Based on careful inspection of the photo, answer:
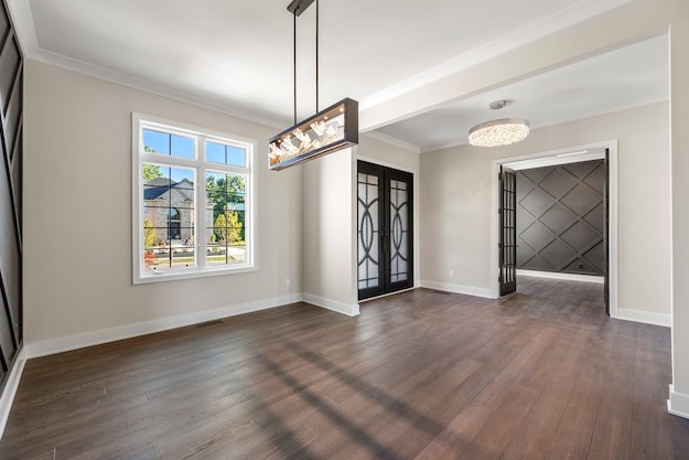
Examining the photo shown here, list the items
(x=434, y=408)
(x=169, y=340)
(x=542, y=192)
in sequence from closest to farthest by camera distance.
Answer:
(x=434, y=408) < (x=169, y=340) < (x=542, y=192)

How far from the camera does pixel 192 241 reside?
405cm

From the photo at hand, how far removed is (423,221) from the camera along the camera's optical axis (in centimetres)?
637

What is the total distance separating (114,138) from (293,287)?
3184 millimetres

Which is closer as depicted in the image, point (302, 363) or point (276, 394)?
point (276, 394)

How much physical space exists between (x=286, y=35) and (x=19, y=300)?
3492 millimetres

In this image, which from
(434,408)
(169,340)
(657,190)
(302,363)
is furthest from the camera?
(657,190)

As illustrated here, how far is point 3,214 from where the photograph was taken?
229 centimetres

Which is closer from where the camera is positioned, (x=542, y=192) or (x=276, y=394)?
(x=276, y=394)

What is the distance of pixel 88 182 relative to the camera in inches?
125

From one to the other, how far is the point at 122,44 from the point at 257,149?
6.47 ft

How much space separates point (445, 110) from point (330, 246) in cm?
267

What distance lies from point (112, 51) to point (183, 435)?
3.47 metres

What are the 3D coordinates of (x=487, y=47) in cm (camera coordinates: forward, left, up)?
(275, -136, 172)

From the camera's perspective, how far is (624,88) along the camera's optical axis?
3.60 metres

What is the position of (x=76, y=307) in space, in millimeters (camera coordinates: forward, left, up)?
(3096, 2848, -820)

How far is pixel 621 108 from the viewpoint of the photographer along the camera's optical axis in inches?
164

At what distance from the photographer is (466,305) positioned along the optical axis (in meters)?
4.90

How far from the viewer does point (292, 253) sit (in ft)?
16.4

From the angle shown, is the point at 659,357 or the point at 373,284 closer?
the point at 659,357

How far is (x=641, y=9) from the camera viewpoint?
2.08m

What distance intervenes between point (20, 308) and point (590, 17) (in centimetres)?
552

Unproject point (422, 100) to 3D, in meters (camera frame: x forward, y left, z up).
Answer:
(3.37, -0.91, 1.49)
